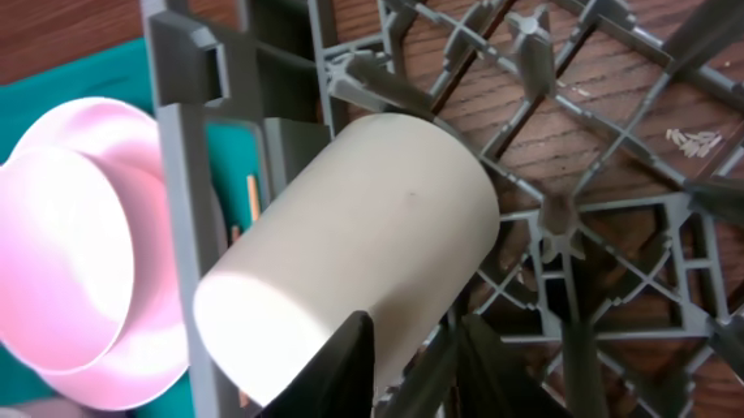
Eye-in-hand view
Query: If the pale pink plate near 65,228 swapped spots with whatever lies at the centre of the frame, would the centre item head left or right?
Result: Left
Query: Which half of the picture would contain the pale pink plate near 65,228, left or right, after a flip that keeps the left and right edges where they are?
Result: Left
